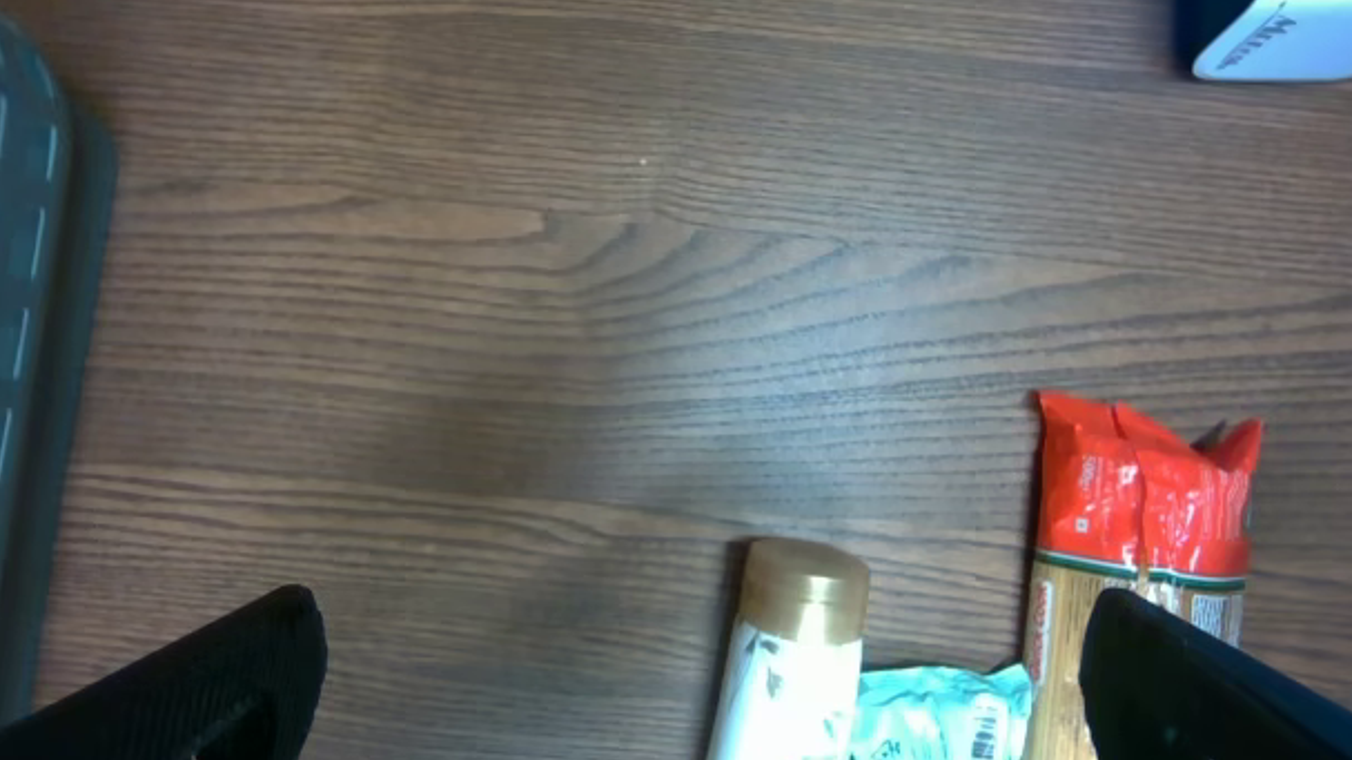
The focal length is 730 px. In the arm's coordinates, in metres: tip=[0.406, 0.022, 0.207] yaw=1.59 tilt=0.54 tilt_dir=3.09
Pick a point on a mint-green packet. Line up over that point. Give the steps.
Mint-green packet: pixel (941, 716)
Going straight down, the gripper lands at: (667, 495)
Gap right in the picture: about 0.107 m
Gap up in the picture: about -0.084 m
Picture right, in the arm's axes = (cos(yaw), sin(yaw)) = (cos(1.59), sin(1.59)) = (-0.019, 1.000)
Picture up, in the arm's axes = (-sin(yaw), cos(yaw)) = (-1.000, -0.019)
Move = gap right * picture right + gap up * picture up = 0.107 * (-0.019, 1.000) + (-0.084) * (-1.000, -0.019) = (0.082, 0.109) m
Target = tip + move = (0.406, 0.022) + (0.082, 0.109) = (0.488, 0.131) m
Distance to move = sqrt(0.082^2 + 0.109^2) = 0.136 m
Lined up already (within 0.02 m)? 0.136 >= 0.02, so no
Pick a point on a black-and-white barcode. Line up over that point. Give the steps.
Black-and-white barcode: pixel (985, 727)
Going straight down, the gripper lands at: (667, 495)
Gap right in the picture: about 0.126 m
Gap up in the picture: about -0.088 m
Picture right, in the arm's axes = (cos(yaw), sin(yaw)) = (cos(1.59), sin(1.59)) = (-0.019, 1.000)
Picture up, in the arm's axes = (-sin(yaw), cos(yaw)) = (-1.000, -0.019)
Move = gap right * picture right + gap up * picture up = 0.126 * (-0.019, 1.000) + (-0.088) * (-1.000, -0.019) = (0.086, 0.128) m
Target = tip + move = (0.406, 0.022) + (0.086, 0.128) = (0.492, 0.150) m
Distance to move = sqrt(0.086^2 + 0.128^2) = 0.154 m
Lined up already (within 0.02 m)? 0.154 >= 0.02, so no
